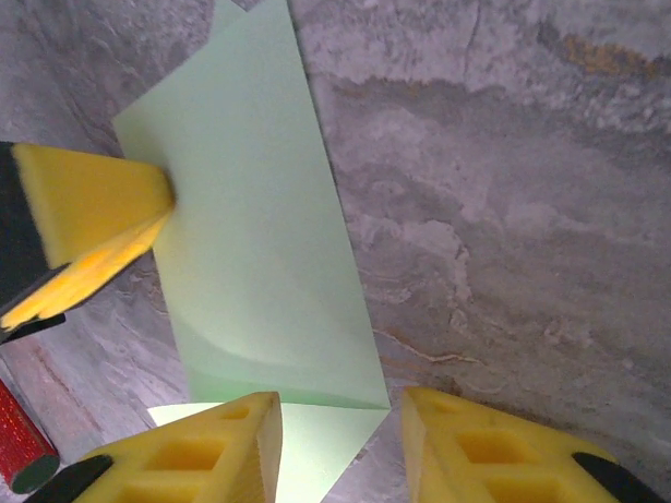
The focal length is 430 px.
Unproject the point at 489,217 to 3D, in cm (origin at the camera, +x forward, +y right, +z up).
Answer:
(7.7, 2.8, 0.6)

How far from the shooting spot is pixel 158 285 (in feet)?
0.556

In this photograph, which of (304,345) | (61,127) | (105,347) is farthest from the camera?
(105,347)

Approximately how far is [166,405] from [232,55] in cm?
15.9

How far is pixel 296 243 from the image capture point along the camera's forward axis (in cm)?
11.2

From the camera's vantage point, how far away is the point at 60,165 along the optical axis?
11.7 cm

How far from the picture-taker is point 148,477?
6.0cm

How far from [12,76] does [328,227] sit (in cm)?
21.7

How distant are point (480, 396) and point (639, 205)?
0.048m

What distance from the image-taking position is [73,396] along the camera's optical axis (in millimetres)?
303

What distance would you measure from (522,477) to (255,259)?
0.087 m

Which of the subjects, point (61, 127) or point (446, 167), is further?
point (61, 127)

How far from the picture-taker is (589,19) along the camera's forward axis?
0.197ft

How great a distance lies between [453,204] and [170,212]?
10.0 centimetres

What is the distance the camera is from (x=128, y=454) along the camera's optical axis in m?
0.066

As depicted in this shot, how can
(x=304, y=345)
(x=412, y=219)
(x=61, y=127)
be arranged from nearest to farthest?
(x=412, y=219), (x=304, y=345), (x=61, y=127)

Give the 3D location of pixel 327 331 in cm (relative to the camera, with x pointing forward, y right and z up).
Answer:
(11.3, -0.2, -2.1)

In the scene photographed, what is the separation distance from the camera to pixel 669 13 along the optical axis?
0.179 feet

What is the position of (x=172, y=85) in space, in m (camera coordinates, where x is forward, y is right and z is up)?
(0.129, -0.050, 0.051)

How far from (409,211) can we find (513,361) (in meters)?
0.036

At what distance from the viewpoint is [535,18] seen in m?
0.064

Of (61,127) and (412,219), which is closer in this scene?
(412,219)

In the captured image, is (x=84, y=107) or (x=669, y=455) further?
(x=84, y=107)
